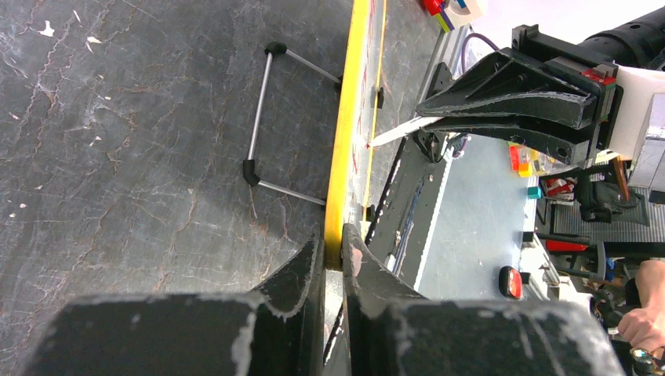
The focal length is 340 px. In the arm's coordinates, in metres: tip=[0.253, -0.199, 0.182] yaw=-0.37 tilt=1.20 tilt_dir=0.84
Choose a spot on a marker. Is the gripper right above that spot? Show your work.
Marker: at (419, 121)
Going straight down, the gripper lands at: (190, 241)
Error right in the image ≈ 0.135 m
Error up in the image ≈ 0.098 m
Image right, in the arm's axes = (cos(yaw), sin(yaw)) = (cos(-0.37), sin(-0.37)) = (0.932, -0.362)
Image up, in the arm's axes = (-sin(yaw), cos(yaw)) = (0.362, 0.932)
Move = error right × image right + error up × image up = 0.135 × (0.932, -0.362) + 0.098 × (0.362, 0.932) = (0.161, 0.042) m
New position = tip + move = (0.253, -0.199) + (0.161, 0.042) = (0.414, -0.157) m
Distance to move = √(0.161² + 0.042²) = 0.166 m
Lined up (within 0.02 m)? 0.166 ≥ 0.02, so no
